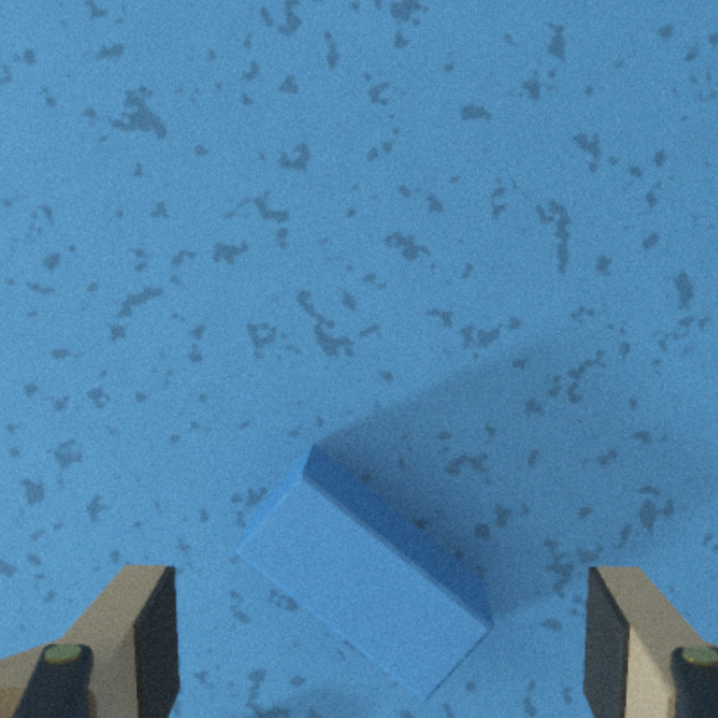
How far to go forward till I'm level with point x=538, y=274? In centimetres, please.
10.7 centimetres.
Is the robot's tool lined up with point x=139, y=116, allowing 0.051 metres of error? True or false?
False.
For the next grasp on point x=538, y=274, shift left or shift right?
Right.
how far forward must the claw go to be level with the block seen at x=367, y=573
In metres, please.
0.073 metres.
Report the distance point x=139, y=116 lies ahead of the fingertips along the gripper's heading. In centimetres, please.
11.0 centimetres.
